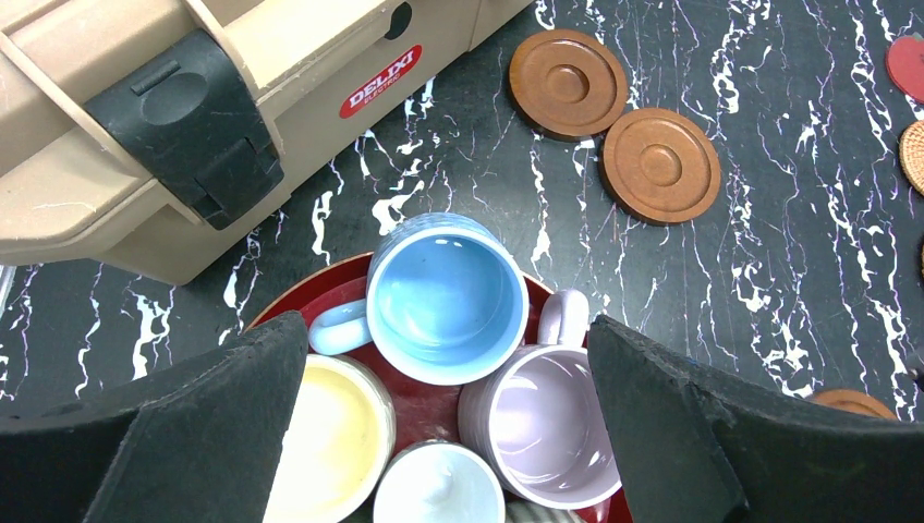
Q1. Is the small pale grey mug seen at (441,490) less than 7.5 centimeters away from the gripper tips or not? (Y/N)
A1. N

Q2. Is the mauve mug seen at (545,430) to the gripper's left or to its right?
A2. Confirmed: right.

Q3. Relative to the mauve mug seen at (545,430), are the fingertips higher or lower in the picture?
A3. In the picture, the fingertips appear higher than the mauve mug seen at (545,430).

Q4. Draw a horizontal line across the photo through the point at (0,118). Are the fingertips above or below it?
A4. The fingertips appear below the point at (0,118) in the photo.

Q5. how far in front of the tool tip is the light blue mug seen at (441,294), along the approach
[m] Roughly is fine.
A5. That'd be 0.11 meters.

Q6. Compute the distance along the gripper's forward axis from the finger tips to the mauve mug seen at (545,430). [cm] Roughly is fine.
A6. Something like 4 centimeters.

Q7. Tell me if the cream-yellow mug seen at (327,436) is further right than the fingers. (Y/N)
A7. N

